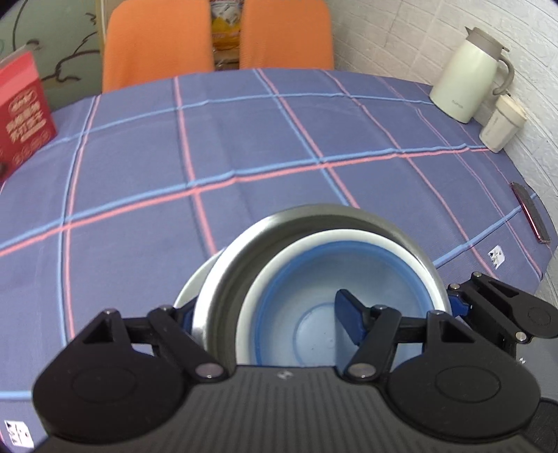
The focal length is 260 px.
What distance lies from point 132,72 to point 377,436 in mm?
947

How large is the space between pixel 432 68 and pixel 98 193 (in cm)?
91.6

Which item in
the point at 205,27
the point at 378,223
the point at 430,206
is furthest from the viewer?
the point at 205,27

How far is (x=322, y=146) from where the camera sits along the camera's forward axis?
13.00 inches

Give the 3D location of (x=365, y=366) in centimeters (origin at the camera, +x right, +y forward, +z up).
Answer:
(2.1, 6.1, -3.7)

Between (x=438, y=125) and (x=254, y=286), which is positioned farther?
(x=438, y=125)

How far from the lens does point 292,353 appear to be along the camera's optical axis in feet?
0.436

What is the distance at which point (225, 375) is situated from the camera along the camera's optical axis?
5.9 cm

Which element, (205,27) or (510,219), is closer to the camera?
(510,219)

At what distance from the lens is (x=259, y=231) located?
0.129 meters

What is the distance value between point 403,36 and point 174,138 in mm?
873

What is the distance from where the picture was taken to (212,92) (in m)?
0.363

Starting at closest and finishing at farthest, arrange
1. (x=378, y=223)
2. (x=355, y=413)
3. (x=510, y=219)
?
(x=355, y=413) < (x=378, y=223) < (x=510, y=219)

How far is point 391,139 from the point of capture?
37.7 centimetres

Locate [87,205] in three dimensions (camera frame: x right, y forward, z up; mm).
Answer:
(-215, 217, 28)

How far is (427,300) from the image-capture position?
127mm

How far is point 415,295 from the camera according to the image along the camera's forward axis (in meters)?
0.133

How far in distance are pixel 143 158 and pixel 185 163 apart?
0.185 ft

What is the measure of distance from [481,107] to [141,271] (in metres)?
0.845

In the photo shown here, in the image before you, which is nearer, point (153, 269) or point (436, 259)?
point (153, 269)

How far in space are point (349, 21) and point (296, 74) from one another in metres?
0.781

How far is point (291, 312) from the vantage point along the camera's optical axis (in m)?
0.137

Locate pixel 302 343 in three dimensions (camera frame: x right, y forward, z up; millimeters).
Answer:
(8, 137, -63)
